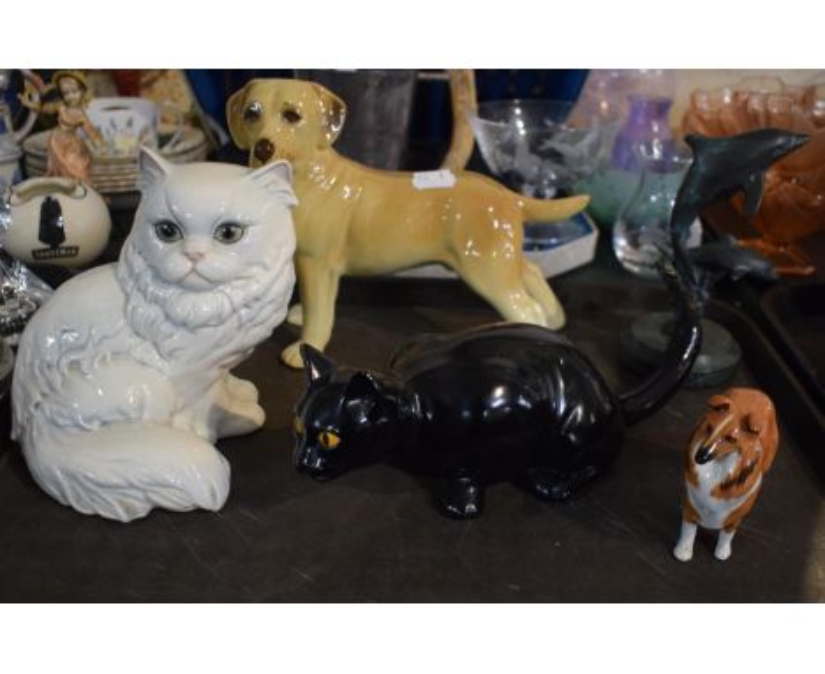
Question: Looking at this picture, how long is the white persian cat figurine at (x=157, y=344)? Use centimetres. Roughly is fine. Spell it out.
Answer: twenty-two centimetres

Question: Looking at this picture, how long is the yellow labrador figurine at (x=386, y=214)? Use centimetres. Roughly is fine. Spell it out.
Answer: twenty-six centimetres

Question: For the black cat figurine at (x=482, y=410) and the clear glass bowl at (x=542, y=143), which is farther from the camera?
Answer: the clear glass bowl

